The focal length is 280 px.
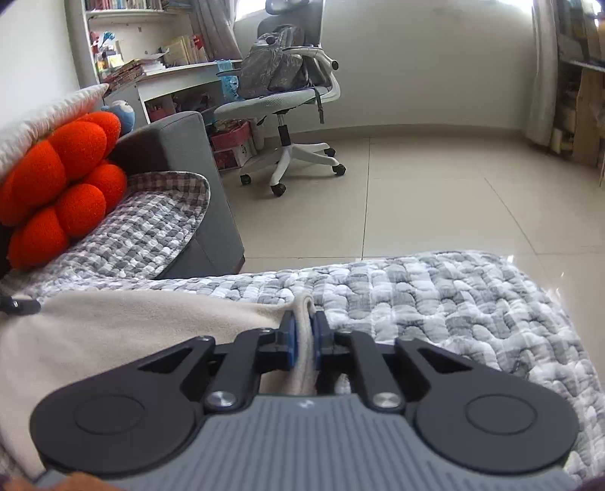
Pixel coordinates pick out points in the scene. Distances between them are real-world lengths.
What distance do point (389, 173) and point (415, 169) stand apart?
0.148 meters

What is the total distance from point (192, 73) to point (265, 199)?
812 mm

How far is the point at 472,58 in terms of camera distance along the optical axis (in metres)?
1.315

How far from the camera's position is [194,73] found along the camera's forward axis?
119.0 cm

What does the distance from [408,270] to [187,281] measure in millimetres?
214

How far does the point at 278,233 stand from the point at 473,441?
1042 millimetres

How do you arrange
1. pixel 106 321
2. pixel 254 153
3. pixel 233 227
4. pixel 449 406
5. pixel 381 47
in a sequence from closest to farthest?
pixel 449 406 → pixel 106 321 → pixel 233 227 → pixel 381 47 → pixel 254 153

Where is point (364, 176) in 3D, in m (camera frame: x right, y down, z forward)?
(0.300, -0.363, 1.336)

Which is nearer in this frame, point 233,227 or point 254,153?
point 233,227

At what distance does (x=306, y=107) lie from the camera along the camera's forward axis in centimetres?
182.3

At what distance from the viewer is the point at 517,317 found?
14.7 cm

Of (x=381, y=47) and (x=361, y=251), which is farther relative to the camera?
(x=381, y=47)

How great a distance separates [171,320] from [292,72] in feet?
4.333

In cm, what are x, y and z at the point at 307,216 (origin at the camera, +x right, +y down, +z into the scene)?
(1.5, -13.6, 112.6)

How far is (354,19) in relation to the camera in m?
1.379

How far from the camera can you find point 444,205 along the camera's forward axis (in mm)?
1018

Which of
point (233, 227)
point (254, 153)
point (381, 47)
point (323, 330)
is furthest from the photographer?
point (254, 153)

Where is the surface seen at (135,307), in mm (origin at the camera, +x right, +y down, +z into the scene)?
(-128, 44, 184)

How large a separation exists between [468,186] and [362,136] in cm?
99.3

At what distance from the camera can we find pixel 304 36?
3.675 feet

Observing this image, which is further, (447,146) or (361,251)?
(447,146)

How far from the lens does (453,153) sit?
144.0cm

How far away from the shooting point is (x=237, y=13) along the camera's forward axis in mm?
1417
